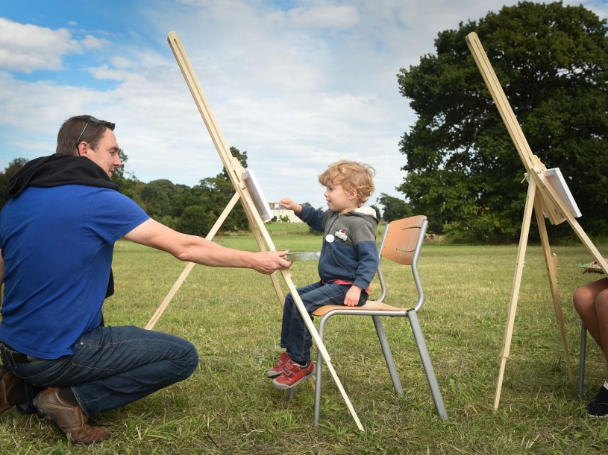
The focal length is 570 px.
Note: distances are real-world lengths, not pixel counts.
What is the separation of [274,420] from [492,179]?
23.2 m

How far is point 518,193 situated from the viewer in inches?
933

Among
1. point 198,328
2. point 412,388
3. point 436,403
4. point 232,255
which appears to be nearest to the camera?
point 232,255

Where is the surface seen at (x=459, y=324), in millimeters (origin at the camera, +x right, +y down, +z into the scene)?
(1569, 976, 5716)

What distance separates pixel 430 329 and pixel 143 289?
193 inches

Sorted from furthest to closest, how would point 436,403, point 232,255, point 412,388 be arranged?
point 412,388 → point 436,403 → point 232,255

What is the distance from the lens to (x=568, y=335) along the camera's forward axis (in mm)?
5399

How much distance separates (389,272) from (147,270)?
5.06m

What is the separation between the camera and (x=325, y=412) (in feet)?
10.4

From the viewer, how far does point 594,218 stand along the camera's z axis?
80.0ft

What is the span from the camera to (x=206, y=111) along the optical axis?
2.93 meters

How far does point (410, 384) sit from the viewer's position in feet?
12.2

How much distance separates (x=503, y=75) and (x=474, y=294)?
18.0m

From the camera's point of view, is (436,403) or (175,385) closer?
(436,403)

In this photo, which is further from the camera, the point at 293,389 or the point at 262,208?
the point at 293,389

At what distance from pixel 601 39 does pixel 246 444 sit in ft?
88.6

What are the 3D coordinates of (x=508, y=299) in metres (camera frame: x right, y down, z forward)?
(2.68, 0.95, 7.44)

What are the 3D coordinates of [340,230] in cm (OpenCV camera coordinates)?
(22, 2, 339)

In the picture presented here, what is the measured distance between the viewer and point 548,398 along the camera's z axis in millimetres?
3438

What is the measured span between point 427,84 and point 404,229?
72.5 feet

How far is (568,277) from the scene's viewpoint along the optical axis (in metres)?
10.4

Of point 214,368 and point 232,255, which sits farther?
point 214,368

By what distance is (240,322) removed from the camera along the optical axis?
5.88 m
